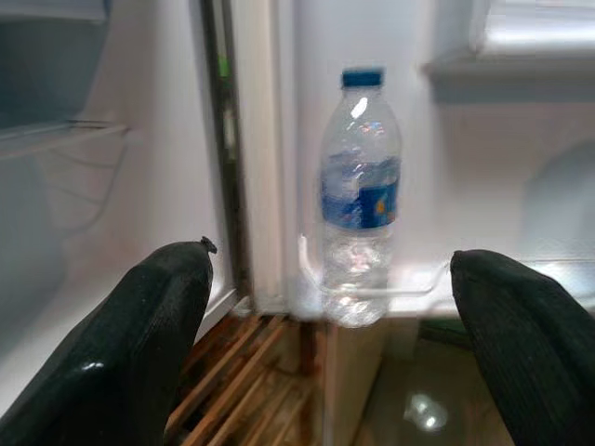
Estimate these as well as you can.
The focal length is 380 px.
- Would the bottle located at [360, 172] go between two walls 0.1m apart? Reply YES or NO.
- YES.
- How far off is the blue cap located at [356, 76] from the bottle located at [360, 172] in m?
- 0.065m.
- Which is the far one, the blue cap located at [356, 76] or the bottle located at [360, 172]?
- The bottle.
